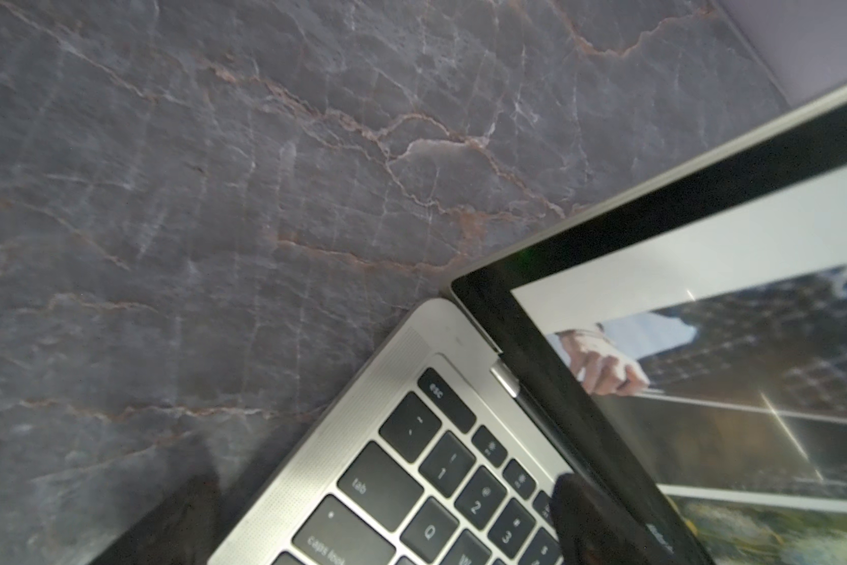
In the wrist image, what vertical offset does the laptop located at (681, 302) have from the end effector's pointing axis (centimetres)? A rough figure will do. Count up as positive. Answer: 6
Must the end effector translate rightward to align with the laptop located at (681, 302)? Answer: Yes.
